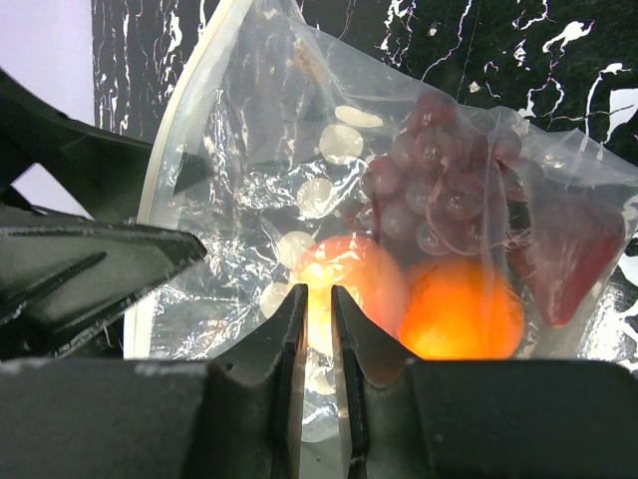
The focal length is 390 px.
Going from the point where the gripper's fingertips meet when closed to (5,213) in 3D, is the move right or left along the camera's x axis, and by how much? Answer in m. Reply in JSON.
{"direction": "left", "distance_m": 0.106}

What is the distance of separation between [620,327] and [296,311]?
0.202 meters

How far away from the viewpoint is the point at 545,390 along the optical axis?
32 mm

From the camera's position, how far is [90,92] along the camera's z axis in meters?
0.615

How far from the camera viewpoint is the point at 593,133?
0.210 meters

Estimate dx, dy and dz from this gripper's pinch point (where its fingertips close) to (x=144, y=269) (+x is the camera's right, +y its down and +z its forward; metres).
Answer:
(-0.068, -0.009, 0.002)

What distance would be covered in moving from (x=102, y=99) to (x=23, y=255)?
560mm

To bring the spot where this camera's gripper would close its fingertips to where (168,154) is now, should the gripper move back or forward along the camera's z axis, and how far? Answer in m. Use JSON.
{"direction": "forward", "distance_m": 0.071}

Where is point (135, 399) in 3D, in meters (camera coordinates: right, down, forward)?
(-0.016, 0.013, 0.032)

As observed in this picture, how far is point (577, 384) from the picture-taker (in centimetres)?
3.3

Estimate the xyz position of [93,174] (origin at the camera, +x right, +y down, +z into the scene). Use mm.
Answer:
(-128, -39, 216)

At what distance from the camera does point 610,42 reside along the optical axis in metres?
0.199

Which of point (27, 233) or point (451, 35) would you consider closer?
point (27, 233)

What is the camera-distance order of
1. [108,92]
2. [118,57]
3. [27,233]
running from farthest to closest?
[108,92] → [118,57] → [27,233]

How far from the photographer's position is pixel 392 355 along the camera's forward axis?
0.081 m

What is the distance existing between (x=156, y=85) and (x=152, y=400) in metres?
0.539

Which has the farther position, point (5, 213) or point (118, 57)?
point (118, 57)

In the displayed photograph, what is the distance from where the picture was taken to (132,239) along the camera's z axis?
14.3 cm

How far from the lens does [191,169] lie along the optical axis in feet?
0.740

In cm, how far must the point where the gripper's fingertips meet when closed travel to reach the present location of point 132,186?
14.2

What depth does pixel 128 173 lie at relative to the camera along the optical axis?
220 mm

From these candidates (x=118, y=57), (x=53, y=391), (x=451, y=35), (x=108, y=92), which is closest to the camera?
(x=53, y=391)

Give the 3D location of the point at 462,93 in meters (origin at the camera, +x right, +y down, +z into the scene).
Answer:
(0.090, -0.097, 0.251)

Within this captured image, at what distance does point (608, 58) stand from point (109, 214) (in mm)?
288

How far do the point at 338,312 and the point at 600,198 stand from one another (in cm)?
18.0

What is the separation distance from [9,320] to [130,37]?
50.0 cm

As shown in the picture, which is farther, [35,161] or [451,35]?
[451,35]
